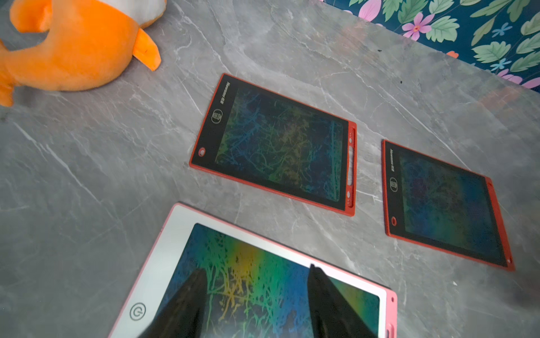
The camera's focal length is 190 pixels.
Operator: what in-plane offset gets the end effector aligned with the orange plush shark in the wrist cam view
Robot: 17.9 centimeters left, 11.6 centimeters up
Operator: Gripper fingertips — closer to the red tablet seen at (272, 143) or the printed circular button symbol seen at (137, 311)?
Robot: the printed circular button symbol
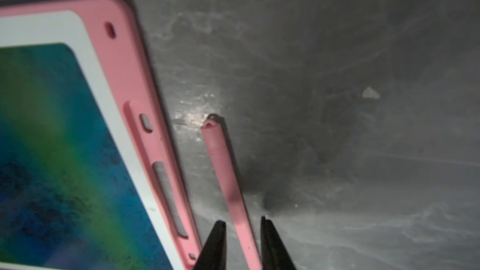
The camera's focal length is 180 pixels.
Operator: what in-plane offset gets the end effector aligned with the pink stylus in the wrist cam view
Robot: 1.0 centimeters left, 5.2 centimeters up
